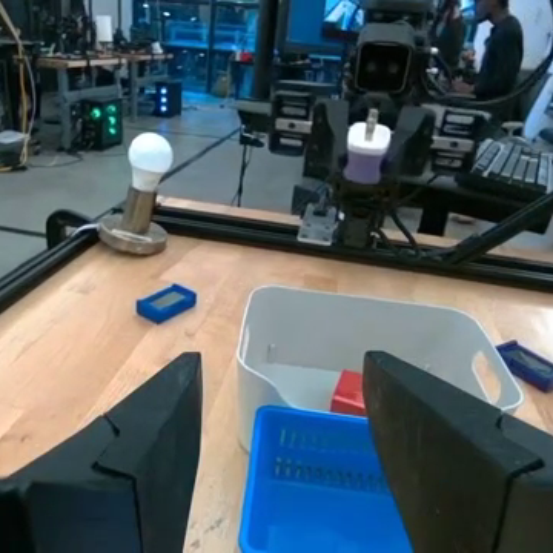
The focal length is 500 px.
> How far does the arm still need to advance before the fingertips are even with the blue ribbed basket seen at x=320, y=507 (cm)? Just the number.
16.2
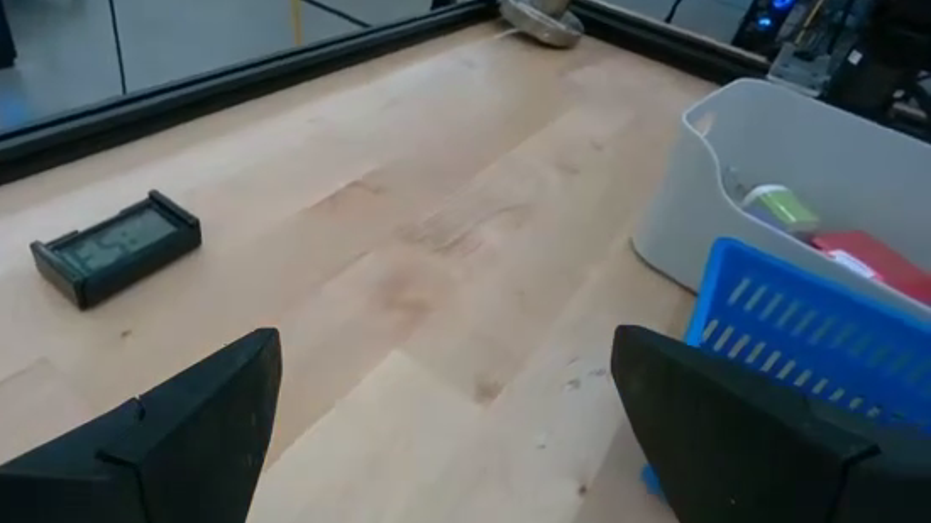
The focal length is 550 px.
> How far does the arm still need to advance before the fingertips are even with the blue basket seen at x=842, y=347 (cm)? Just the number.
10.7
